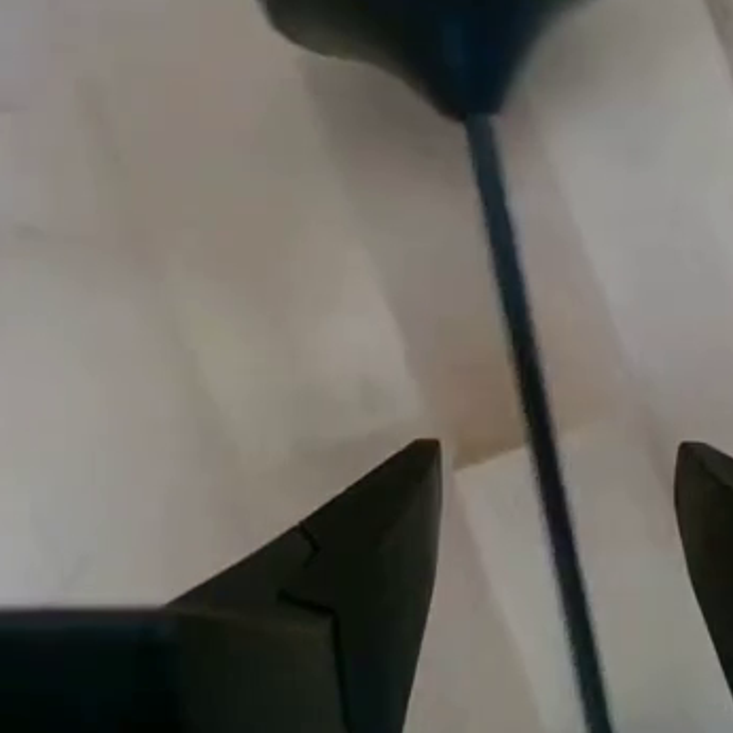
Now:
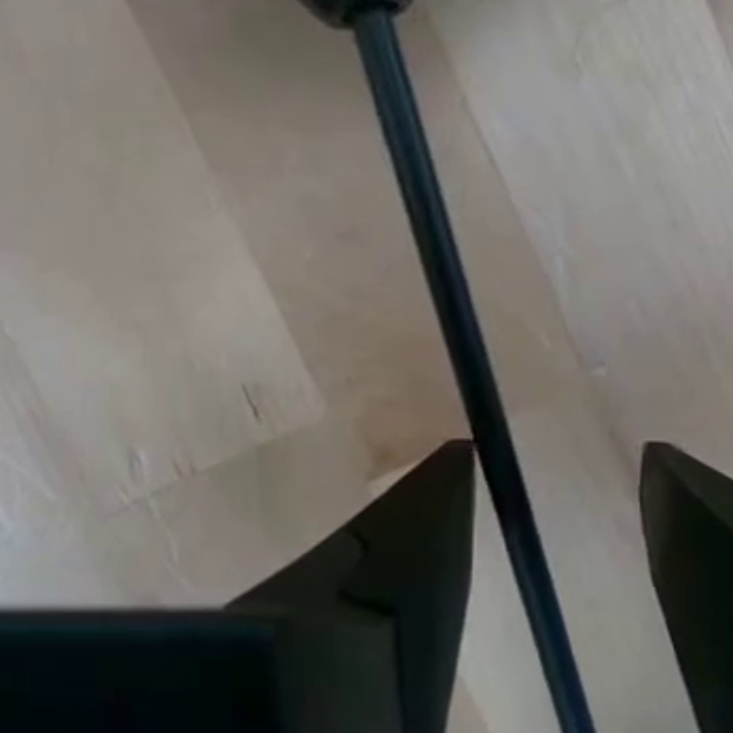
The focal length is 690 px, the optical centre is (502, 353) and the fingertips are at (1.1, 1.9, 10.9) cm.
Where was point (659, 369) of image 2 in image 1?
[697, 393]
